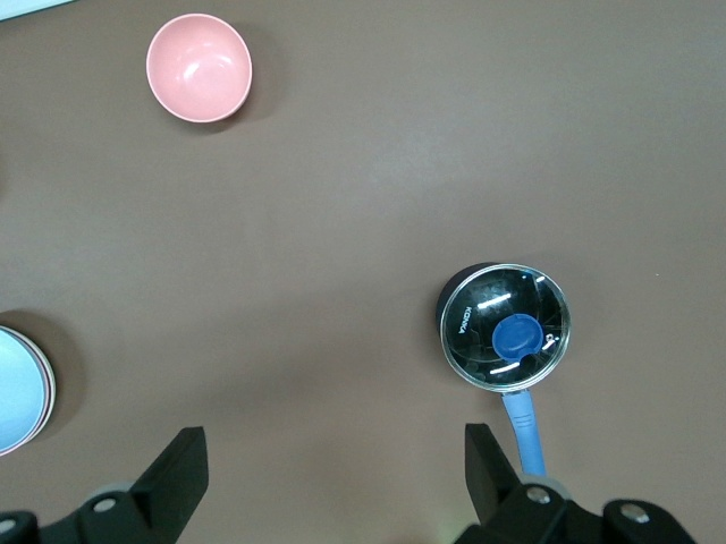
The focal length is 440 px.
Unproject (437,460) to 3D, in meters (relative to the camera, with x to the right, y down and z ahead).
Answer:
(0.113, 0.295, 0.689)

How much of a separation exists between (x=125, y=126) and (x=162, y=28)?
0.15 meters

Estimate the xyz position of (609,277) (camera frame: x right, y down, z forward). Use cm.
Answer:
(36.4, 0.5, 65.2)

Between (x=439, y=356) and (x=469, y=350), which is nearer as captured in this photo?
(x=469, y=350)

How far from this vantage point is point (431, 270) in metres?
0.65

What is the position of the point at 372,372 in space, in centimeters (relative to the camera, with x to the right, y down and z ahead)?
(1.0, 15.0, 67.0)

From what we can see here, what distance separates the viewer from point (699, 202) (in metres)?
0.64

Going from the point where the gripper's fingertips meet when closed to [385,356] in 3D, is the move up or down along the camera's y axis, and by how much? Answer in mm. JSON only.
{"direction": "down", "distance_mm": 66}

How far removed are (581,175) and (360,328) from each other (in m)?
0.39

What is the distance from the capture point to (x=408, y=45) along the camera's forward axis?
61.1cm

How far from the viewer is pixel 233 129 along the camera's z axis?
2.054 feet

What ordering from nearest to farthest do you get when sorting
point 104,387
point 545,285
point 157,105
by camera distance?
point 545,285, point 157,105, point 104,387

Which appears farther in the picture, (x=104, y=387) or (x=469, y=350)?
(x=104, y=387)

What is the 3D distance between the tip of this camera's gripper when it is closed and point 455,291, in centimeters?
43.6

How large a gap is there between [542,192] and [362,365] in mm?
370

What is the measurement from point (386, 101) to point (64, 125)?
1.522 feet

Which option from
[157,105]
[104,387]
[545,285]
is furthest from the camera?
[104,387]

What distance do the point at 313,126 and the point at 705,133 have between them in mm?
562

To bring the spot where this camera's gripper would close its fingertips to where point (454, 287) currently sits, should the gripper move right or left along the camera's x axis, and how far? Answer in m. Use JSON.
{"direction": "right", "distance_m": 0.131}

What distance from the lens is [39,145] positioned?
629 mm

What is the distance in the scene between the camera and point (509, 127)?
626mm

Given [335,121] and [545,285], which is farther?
[335,121]

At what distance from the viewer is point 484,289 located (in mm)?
573

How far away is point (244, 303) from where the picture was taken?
25.85 inches

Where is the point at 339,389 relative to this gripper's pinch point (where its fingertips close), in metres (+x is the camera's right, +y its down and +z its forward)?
(-0.029, 0.118, 0.510)

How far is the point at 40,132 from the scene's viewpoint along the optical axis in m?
0.63

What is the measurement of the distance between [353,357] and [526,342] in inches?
10.06
